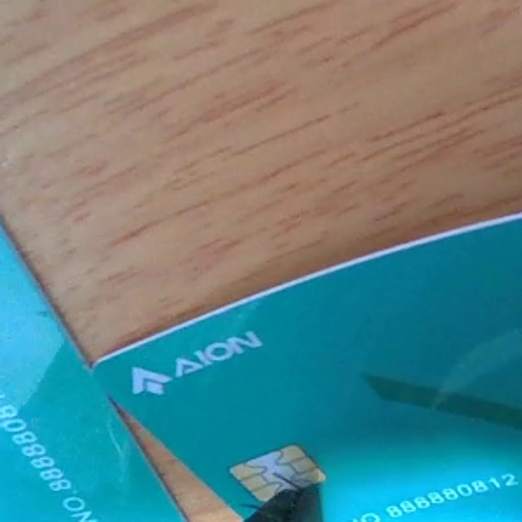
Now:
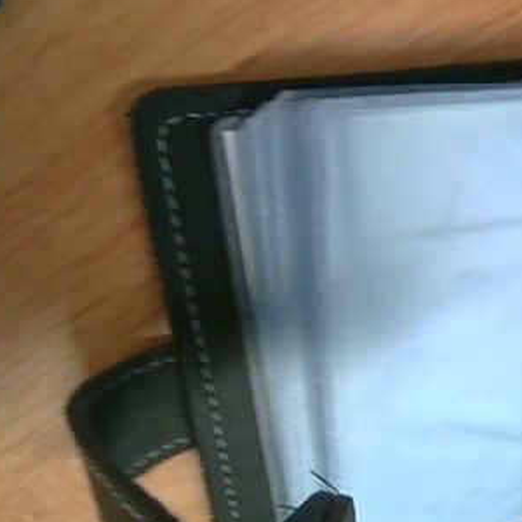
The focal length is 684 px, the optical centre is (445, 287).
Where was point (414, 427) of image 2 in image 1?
out of view
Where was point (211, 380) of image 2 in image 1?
out of view
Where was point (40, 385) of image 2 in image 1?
out of view
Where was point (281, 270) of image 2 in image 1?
out of view
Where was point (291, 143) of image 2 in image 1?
out of view
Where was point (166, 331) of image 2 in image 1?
out of view
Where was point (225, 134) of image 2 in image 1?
out of view
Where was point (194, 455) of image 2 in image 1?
out of view
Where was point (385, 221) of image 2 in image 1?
out of view
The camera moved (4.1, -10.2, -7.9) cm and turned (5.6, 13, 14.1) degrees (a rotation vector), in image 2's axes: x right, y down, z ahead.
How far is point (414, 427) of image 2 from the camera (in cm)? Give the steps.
Match in image 1: out of view, so can't triangulate
Depth by eye ≈ 12.9 cm
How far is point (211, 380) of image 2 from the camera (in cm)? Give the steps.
Match in image 1: out of view, so can't triangulate
Depth by eye ≈ 11.4 cm
